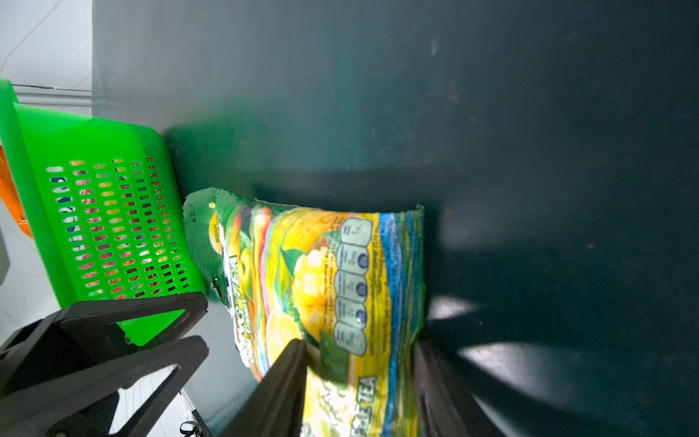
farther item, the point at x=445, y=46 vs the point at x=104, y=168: The point at x=104, y=168
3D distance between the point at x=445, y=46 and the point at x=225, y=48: 0.140 metres
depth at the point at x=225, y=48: 0.151 metres
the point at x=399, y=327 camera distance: 0.084 metres
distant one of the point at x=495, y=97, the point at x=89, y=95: The point at x=89, y=95
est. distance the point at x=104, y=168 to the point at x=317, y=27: 0.220 metres
